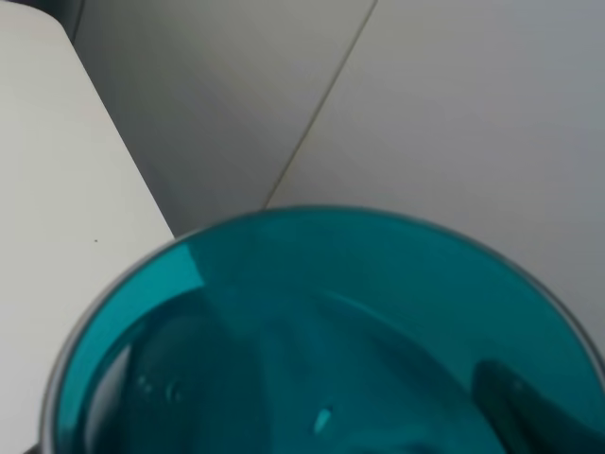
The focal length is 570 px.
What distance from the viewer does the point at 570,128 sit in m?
0.279

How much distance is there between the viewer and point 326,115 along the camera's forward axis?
0.385m

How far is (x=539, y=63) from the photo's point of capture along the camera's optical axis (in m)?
0.285

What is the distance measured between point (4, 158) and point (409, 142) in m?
0.233

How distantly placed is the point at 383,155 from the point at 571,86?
4.48 inches

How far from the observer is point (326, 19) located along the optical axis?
1.228 feet

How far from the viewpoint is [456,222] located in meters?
0.326

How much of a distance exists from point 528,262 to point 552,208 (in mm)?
30

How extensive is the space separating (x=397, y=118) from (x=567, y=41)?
0.101m

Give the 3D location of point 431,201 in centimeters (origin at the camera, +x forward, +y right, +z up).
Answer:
(33.6, 7.4, 1.6)

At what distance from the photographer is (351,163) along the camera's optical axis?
375 millimetres

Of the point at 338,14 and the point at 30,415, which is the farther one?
the point at 338,14

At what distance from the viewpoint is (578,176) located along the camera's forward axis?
279mm

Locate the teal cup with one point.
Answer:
(321,341)

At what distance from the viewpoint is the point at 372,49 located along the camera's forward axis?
13.84 inches

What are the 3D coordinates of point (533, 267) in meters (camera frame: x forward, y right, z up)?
(0.298, 0.118, -0.020)
